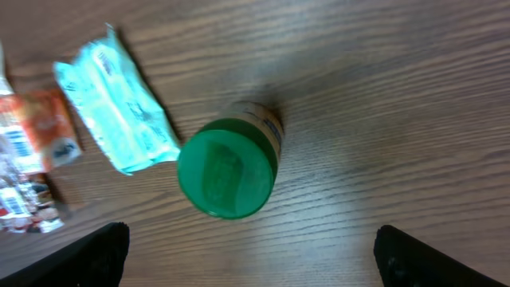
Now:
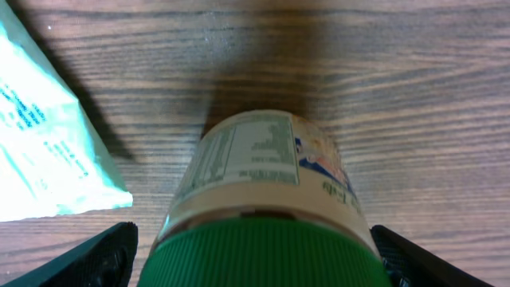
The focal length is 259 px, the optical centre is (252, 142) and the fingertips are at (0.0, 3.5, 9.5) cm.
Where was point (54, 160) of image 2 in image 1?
[153, 134]
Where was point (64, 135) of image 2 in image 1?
[157, 124]
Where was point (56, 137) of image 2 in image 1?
[154, 124]
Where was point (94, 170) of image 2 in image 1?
[169, 139]
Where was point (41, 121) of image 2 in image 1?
[149, 118]
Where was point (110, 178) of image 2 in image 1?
[175, 143]
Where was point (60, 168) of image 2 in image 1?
[155, 138]
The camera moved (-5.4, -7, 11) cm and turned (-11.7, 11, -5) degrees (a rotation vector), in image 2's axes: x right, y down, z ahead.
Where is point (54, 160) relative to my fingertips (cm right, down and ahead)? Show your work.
Same point in image 1: (153, 134)
Lens distortion: small
Without the rotation = (153, 134) rotated by (11.7, -11, 5) degrees = (90, 64)
Parallax in y = 64 − 160 = -96 px
Pixels from centre = 64 − 142 = -78 px
Depth = (focal length × move down − pixels from centre × move ahead) / parallax = (259 × (-7) − (-78) × 11) / (-96) = (-1813 − (-858)) / (-96) = -955 / (-96) = 9.9 cm
Right of the camera = (x − centre x) × depth / focal length = (54 − 252) × 9.9 / 259 = -7.6 cm
Down from the camera = (y − centre y) × depth / focal length = (160 − 142) × 9.9 / 259 = 0.7 cm
Offset = (right, down, depth) − fingertips = (-7.6, 0.7, 9.9) − (0.0, 3.5, 9.5) = (-7.6, -2.8, 0.4) cm
Would the fingertips close on that exact spot? no
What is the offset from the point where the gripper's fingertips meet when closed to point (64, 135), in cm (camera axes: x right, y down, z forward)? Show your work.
Same point in image 1: (157, 124)
Lens distortion: small
Without the rotation = (157, 124) rotated by (11.7, -11, 5) degrees = (95, 53)
Parallax in y = 53 − 135 = -82 px
Pixels from centre = 53 − 142 = -89 px
Depth = (focal length × move down − pixels from centre × move ahead) / parallax = (259 × (-7) − (-89) × 11) / (-82) = (-1813 − (-979)) / (-82) = -834 / (-82) = 10.2 cm
Right of the camera = (x − centre x) × depth / focal length = (64 − 252) × 10.2 / 259 = -7.4 cm
Down from the camera = (y − centre y) × depth / focal length = (135 − 142) × 10.2 / 259 = -0.3 cm
Offset = (right, down, depth) − fingertips = (-7.4, -0.3, 10.2) − (0.0, 3.5, 9.5) = (-7.4, -3.8, 0.7) cm
Would the fingertips close on that exact spot? no
